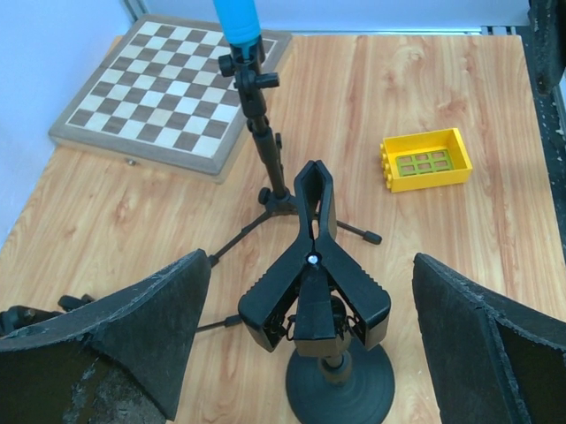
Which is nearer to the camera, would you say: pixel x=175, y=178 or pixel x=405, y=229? pixel x=405, y=229
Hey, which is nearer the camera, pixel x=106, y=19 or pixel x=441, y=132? pixel x=441, y=132
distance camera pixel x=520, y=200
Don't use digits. eighteen inches
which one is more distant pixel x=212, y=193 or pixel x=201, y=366 pixel x=212, y=193
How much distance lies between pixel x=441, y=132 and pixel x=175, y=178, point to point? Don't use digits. fourteen inches
